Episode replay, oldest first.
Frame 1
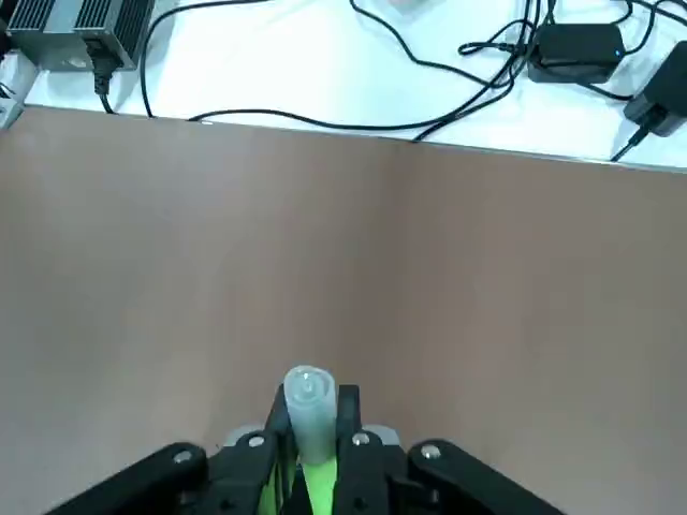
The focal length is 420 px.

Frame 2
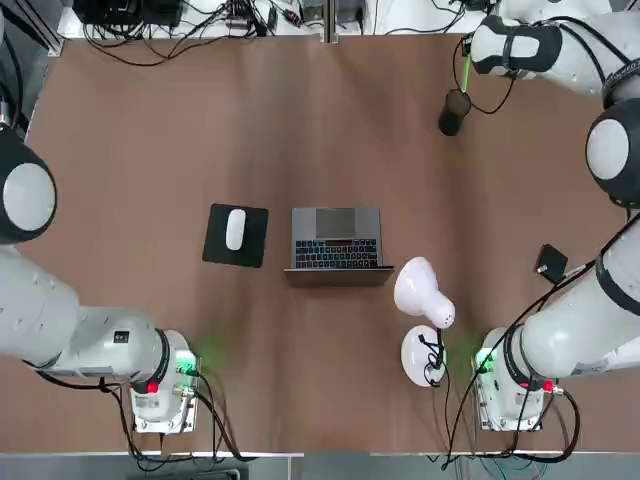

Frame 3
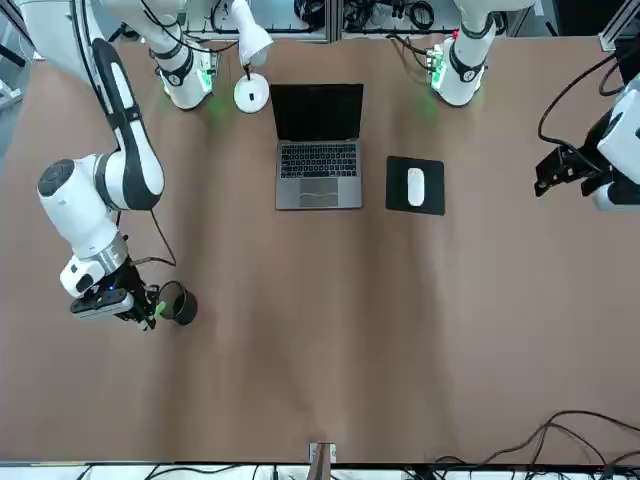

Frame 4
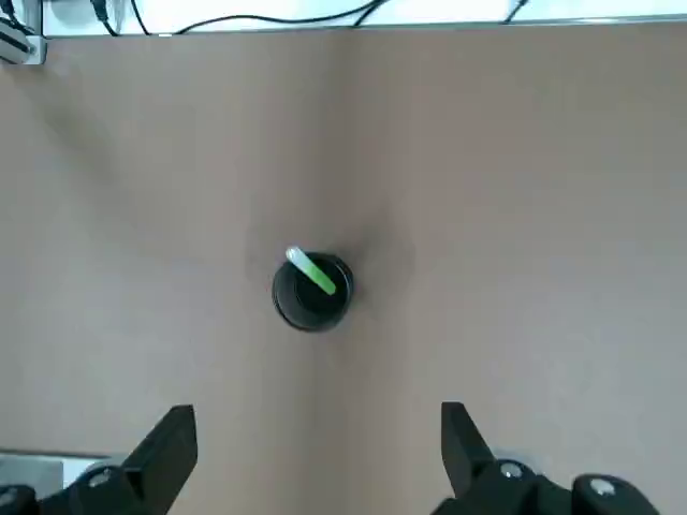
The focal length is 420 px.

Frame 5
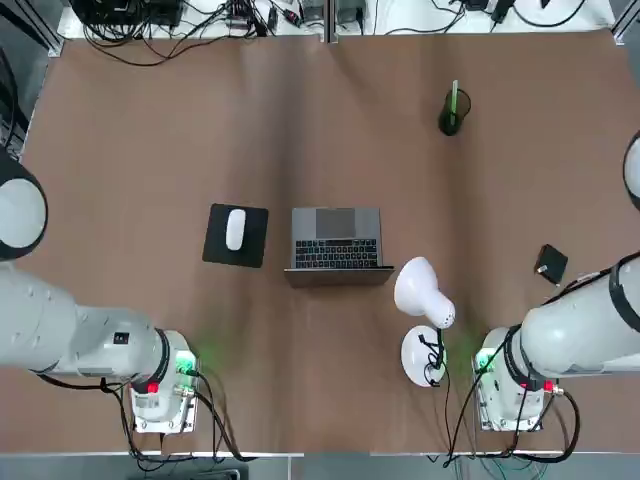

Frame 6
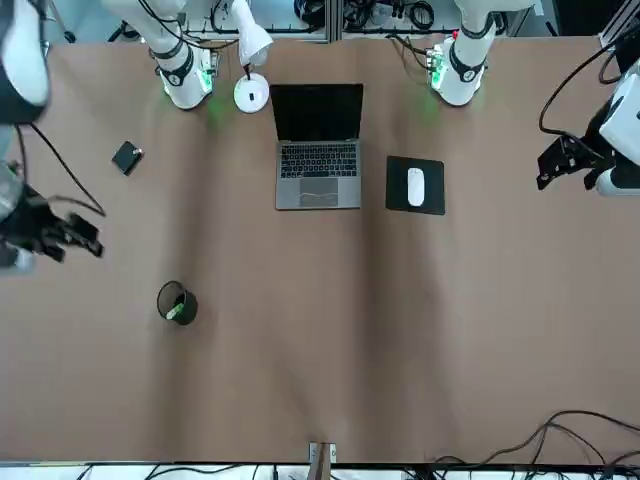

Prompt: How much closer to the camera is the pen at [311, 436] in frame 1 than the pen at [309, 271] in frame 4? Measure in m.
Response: 0.323 metres

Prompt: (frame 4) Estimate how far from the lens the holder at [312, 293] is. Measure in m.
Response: 0.538 metres

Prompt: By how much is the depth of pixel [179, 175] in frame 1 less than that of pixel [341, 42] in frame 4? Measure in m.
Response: 0.121 metres

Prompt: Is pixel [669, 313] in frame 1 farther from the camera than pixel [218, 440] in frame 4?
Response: no

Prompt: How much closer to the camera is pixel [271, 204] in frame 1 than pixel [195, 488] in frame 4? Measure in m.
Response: 0.173 metres

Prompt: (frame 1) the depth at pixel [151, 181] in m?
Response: 0.426 metres

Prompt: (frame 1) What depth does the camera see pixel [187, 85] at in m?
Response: 0.475 metres

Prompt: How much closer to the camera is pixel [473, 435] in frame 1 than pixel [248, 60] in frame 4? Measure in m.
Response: 0.240 metres

